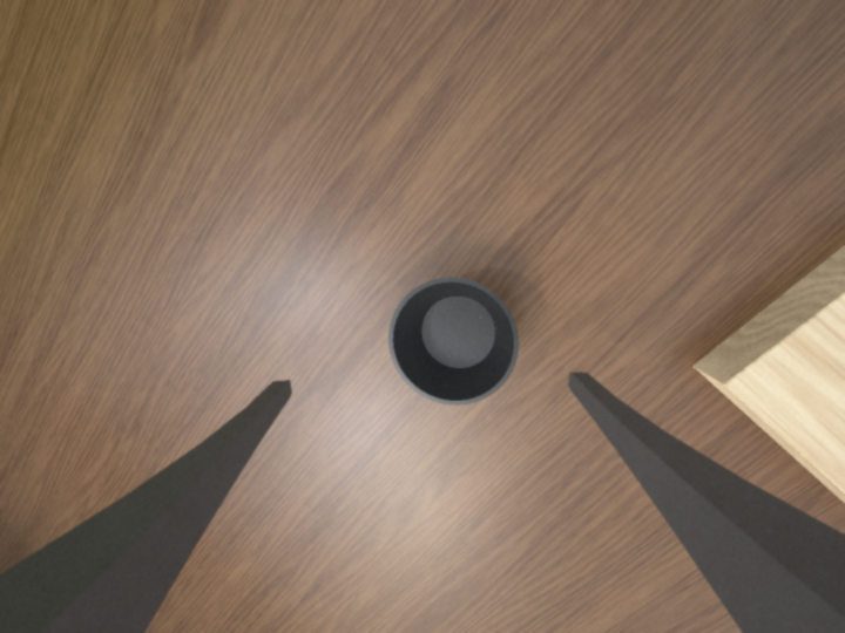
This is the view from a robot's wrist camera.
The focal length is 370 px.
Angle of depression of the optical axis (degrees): 74 degrees
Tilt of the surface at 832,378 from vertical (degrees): 90 degrees
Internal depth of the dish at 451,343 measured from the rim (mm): 22mm
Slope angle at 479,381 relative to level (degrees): 69 degrees
